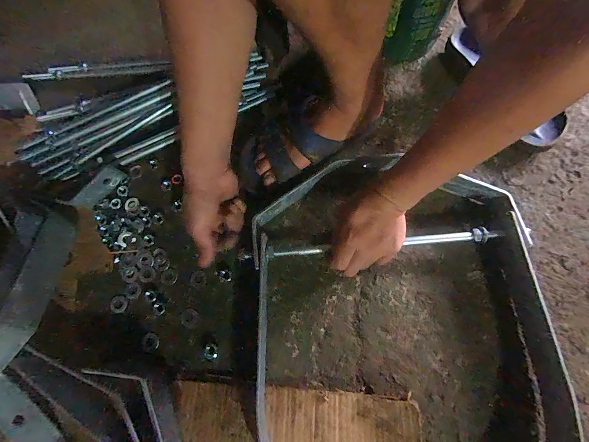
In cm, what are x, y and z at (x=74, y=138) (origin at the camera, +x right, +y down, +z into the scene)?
(-38.4, -14.4, 48.7)

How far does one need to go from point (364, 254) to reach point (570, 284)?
0.31m

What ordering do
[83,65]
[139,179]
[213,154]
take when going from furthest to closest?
1. [83,65]
2. [139,179]
3. [213,154]

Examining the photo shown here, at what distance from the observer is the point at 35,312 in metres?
0.37

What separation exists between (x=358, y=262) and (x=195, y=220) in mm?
225

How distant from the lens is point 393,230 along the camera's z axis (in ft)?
1.26

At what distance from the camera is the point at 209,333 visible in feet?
1.32

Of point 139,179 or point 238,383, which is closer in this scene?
point 238,383

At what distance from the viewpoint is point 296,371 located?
0.38m

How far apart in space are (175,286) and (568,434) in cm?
53.5

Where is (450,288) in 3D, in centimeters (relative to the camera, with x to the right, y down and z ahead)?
(23.2, 10.1, 41.4)

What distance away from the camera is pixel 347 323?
402 millimetres

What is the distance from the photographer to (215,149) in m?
0.36

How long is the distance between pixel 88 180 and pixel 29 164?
3.95 inches

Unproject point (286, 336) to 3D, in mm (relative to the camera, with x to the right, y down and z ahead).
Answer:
(-12, 166, 399)

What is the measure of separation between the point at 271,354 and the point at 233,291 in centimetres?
10.6

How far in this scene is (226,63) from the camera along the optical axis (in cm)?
32.6

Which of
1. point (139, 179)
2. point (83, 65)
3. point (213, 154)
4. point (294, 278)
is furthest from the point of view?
point (83, 65)

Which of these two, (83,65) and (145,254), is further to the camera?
(83,65)

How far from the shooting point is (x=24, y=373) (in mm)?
351

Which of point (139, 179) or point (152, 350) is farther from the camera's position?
point (139, 179)

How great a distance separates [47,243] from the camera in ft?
1.30

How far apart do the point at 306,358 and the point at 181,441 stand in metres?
0.19
